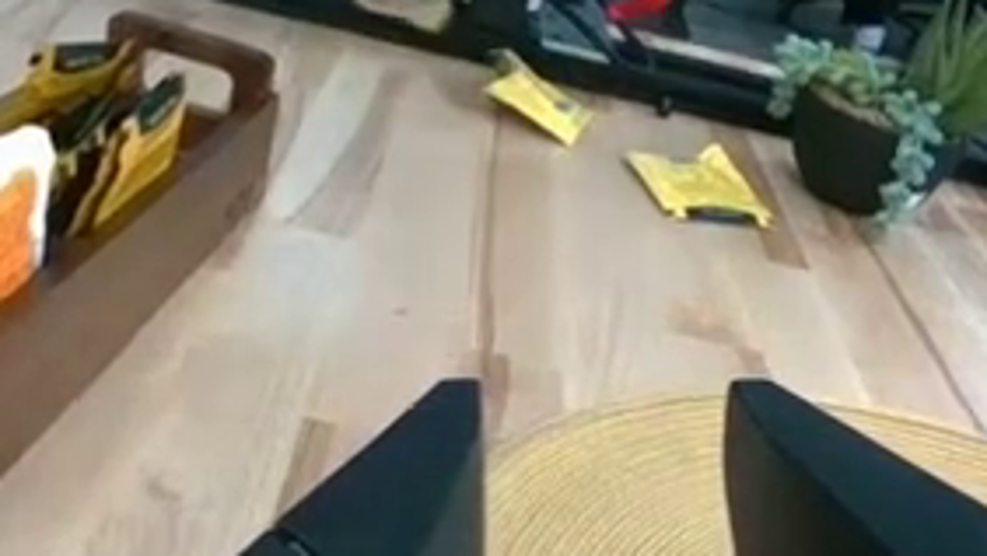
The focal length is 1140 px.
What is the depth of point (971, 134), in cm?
64.2
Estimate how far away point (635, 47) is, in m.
0.764
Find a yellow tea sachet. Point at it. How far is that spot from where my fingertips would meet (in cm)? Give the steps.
Where the fingertips would meet: at (626, 444), depth: about 10.9 cm
Yellow tea sachet: at (519, 92), depth: about 66.6 cm
Forward = object depth - fingertip depth = 66.6 - 10.9 = 55.7 cm
Right of the fingertips: about -0.8 cm
Down from the fingertips: about -11.1 cm
Total distance = sqrt(forward^2 + right^2 + down^2) = sqrt(55.7^2 + (-0.8)^2 + (-11.1)^2) = 56.8 cm
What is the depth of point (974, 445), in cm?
45.2
